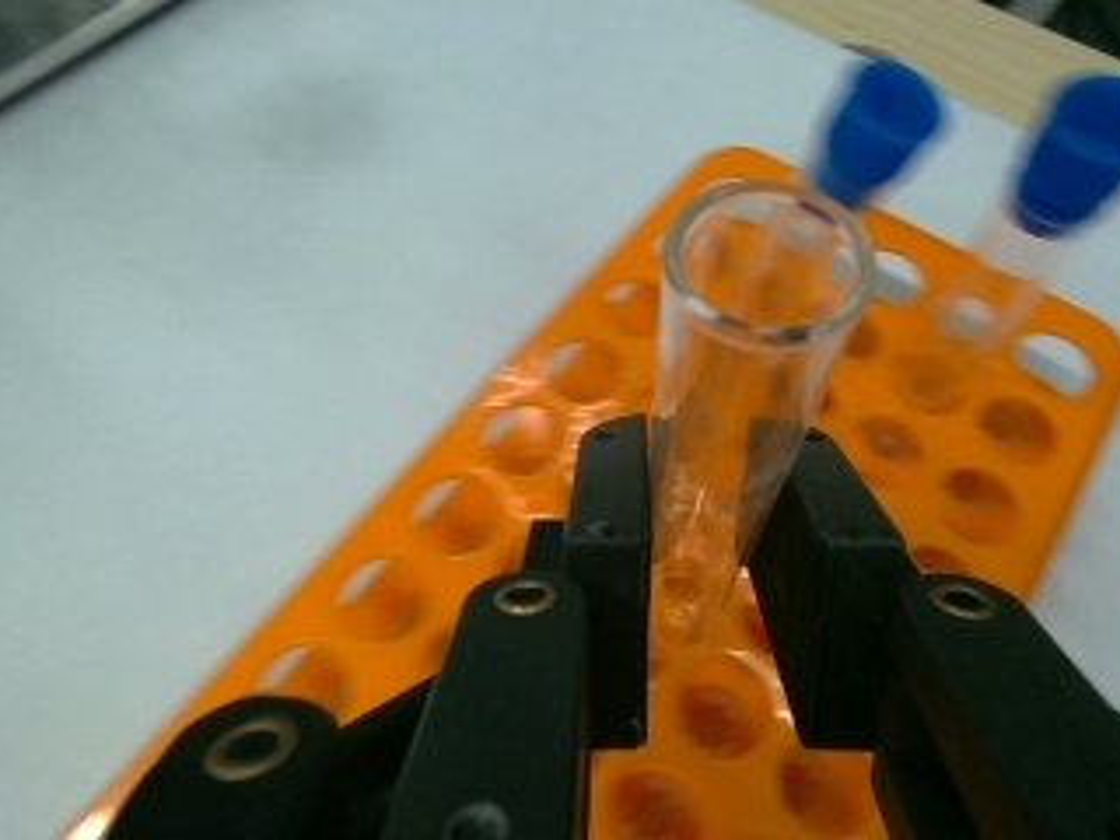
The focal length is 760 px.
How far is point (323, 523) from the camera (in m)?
0.212
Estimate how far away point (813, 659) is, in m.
0.076
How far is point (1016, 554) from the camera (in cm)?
15.8
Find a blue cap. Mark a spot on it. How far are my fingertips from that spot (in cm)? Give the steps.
Where the fingertips would meet: pixel (682, 464), depth ≈ 11.2 cm
Blue cap: pixel (887, 117), depth ≈ 11.2 cm
Forward = object depth − fingertip depth = 11.2 − 11.2 = 0.0 cm
Right of the fingertips ≈ 3.0 cm
Down from the fingertips ≈ -5.1 cm
Total distance = √(forward² + right² + down²) = √(0.0² + 3.0² + (-5.1)²) = 5.9 cm
